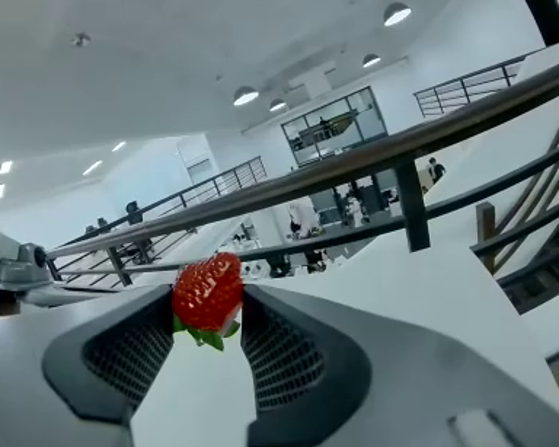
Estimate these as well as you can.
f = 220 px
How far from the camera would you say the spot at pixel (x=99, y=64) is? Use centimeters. Close to 189.4 cm.
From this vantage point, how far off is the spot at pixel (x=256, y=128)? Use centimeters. The spot at pixel (x=256, y=128) sits about 647.2 cm away.
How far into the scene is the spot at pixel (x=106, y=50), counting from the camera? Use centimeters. Approximately 178.4 cm.
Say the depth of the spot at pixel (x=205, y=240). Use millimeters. That's 3998 mm.
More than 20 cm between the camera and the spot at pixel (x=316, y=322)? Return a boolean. False
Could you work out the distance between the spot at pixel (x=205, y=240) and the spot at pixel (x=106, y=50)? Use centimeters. Roughly 361.2 cm in a straight line.
